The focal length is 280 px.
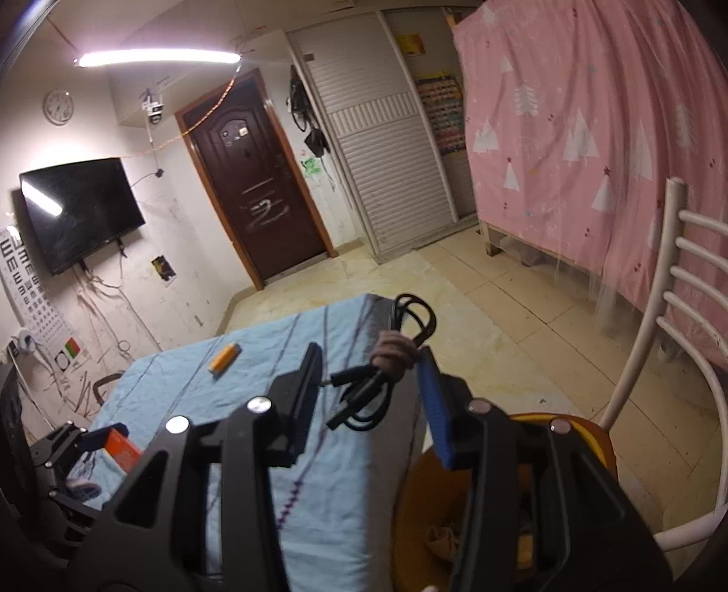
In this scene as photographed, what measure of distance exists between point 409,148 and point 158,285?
2051 mm

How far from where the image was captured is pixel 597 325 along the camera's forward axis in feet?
2.970

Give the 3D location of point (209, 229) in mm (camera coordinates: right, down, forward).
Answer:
(-1549, -559, 2367)

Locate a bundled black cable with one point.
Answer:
(364, 392)

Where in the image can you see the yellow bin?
(455, 492)

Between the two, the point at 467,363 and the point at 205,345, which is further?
the point at 467,363

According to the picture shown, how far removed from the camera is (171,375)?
0.361 m

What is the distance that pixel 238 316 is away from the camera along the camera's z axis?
2.390 metres

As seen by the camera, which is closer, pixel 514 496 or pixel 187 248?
pixel 514 496

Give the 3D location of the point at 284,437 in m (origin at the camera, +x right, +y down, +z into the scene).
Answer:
(-0.024, 0.043, 0.070)

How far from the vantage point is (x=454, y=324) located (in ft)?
4.447

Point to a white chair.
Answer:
(647, 330)

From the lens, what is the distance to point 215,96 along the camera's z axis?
1.880 metres

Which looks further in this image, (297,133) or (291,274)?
(291,274)

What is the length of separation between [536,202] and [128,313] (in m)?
2.219

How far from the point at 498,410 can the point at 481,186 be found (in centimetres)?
166.5

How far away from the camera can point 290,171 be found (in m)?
2.434

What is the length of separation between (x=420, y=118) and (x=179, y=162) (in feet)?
7.223

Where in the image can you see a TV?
[82, 210]

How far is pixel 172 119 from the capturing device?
182.5cm

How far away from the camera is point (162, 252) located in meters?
1.677
